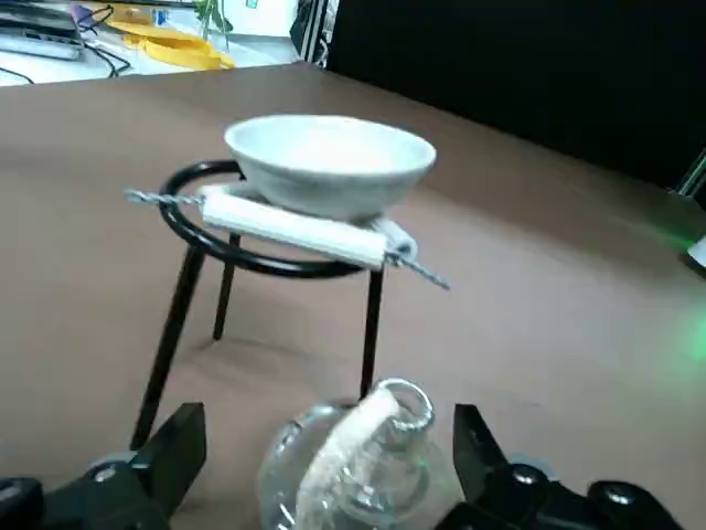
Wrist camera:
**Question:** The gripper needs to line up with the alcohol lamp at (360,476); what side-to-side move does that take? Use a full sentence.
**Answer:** The lateral offset of the alcohol lamp at (360,476) from the gripper fingertips is 10 mm to the right.

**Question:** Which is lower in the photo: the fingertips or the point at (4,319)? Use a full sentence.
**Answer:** In the photo, the fingertips appear lower than the point at (4,319).

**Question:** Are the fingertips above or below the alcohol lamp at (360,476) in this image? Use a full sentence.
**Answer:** The fingertips appear above the alcohol lamp at (360,476) in the image.

